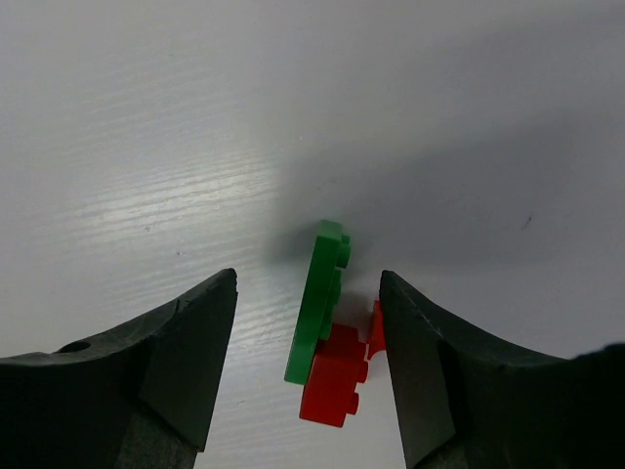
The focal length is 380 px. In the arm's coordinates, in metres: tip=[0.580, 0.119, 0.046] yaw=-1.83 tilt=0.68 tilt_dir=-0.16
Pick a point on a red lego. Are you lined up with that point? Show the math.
Red lego: pixel (334, 375)
Spot straight below the gripper: (306, 279)
Gap right in the image ≈ 0.011 m
Gap up in the image ≈ -0.038 m
Image right, in the arm's axes = (cos(yaw), sin(yaw)) = (cos(-1.83), sin(-1.83)) = (-0.256, -0.967)
Image up, in the arm's axes = (-sin(yaw), cos(yaw)) = (0.967, -0.256)
Move = gap right × image right + gap up × image up = 0.011 × (-0.256, -0.967) + (-0.038) × (0.967, -0.256) = (-0.040, -0.001) m
Goal = tip + move = (0.580, 0.119) + (-0.040, -0.001) = (0.540, 0.118) m
Length of the move = √((-0.040)² + (-0.001)²) = 0.040 m
Lined up (within 0.02 m)? 0.040 ≥ 0.02, so no
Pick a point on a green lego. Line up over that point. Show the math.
Green lego: pixel (321, 304)
Spot straight below the gripper: (306, 279)
Gap right in the image ≈ 0.006 m
Gap up in the image ≈ -0.008 m
Image right, in the arm's axes = (cos(yaw), sin(yaw)) = (cos(-1.83), sin(-1.83)) = (-0.256, -0.967)
Image up, in the arm's axes = (-sin(yaw), cos(yaw)) = (0.967, -0.256)
Move = gap right × image right + gap up × image up = 0.006 × (-0.256, -0.967) + (-0.008) × (0.967, -0.256) = (-0.009, -0.004) m
Goal = tip + move = (0.580, 0.119) + (-0.009, -0.004) = (0.571, 0.115) m
Length of the move = √((-0.009)² + (-0.004)²) = 0.010 m
Lined up to begin with (within 0.02 m)? 0.010 < 0.02, so yes
